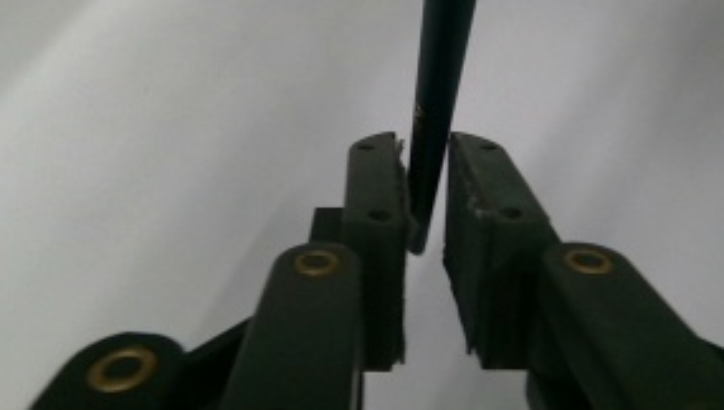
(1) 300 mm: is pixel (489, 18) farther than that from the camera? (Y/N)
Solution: N
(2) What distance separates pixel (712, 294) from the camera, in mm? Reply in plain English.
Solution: The z-distance from the camera to pixel (712, 294) is 136 mm.
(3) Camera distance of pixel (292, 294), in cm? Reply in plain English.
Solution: Pixel (292, 294) has a depth from the camera of 6.5 cm.
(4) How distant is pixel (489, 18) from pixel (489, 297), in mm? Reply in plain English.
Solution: Taking depth into account, pixel (489, 297) and pixel (489, 18) are 105 mm apart.
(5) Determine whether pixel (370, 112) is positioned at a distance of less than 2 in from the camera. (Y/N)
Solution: N
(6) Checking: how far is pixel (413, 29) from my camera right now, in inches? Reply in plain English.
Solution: Looking through the camera, pixel (413, 29) is about 6.1 in away.
